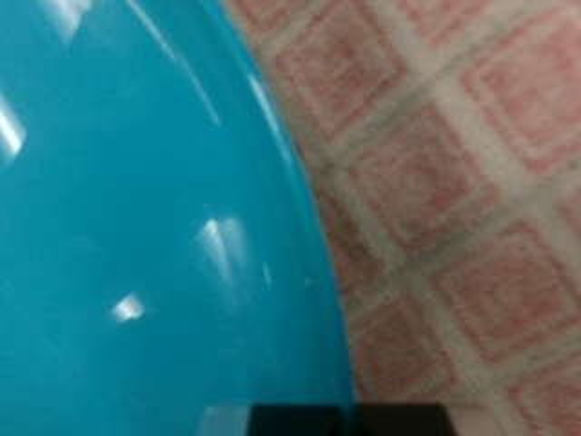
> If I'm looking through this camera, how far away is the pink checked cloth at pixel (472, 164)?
8.3 centimeters.
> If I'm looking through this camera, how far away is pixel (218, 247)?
9.8 centimeters.
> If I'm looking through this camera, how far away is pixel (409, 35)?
8.4 centimeters.
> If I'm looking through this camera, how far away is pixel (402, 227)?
9.0 centimeters.
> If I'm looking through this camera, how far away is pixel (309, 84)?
9.3 centimeters.
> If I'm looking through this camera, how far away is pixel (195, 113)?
9.6 centimeters.
